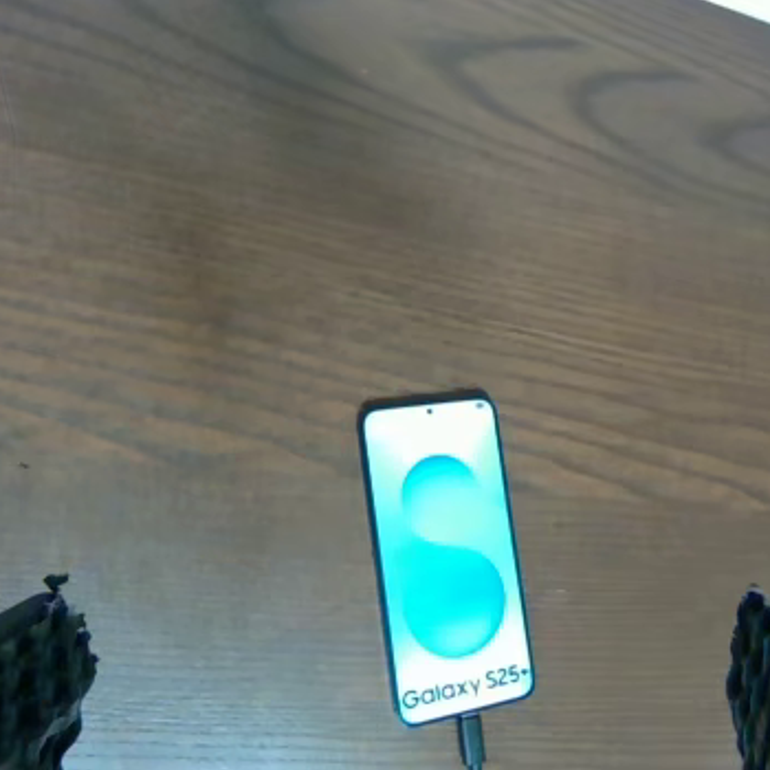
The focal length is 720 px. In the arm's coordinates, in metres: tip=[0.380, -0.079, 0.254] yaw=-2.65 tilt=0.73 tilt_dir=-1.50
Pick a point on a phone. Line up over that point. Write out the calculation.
Phone: at (427, 434)
Where the gripper would land: (223, 567)
Error right in the picture ≈ 0.097 m
Error up in the picture ≈ 0.067 m
Picture right, in the arm's axes = (cos(yaw), sin(yaw)) = (cos(-2.65), sin(-2.65)) = (-0.882, -0.472)
Picture up, in the arm's axes = (-sin(yaw), cos(yaw)) = (0.472, -0.882)
Move = error right · picture right + error up · picture up = 0.097 · (-0.882, -0.472) + 0.067 · (0.472, -0.882) = (-0.054, -0.105) m
Target = tip + move = (0.380, -0.079) + (-0.054, -0.105) = (0.326, -0.184) m
Length of the move = √((-0.054)² + (-0.105)²) = 0.118 m
Lined up already (within 0.02 m)? 0.118 ≥ 0.02, so no
